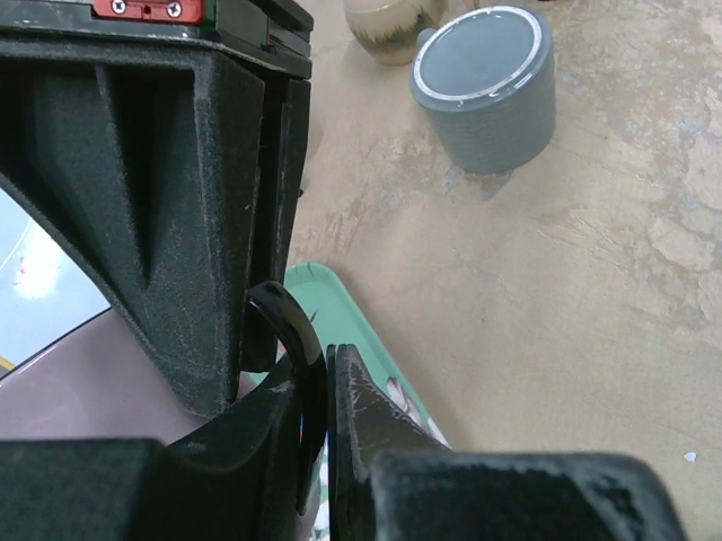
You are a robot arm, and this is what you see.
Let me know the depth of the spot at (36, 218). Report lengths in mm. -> ~106 millimeters.
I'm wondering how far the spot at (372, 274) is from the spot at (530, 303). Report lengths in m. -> ~0.128 meters.
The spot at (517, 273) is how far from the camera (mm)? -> ~349 millimeters.
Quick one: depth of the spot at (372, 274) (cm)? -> ~40.2 centimeters.
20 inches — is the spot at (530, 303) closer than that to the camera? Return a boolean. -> True
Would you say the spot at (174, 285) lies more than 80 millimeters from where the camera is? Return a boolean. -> True
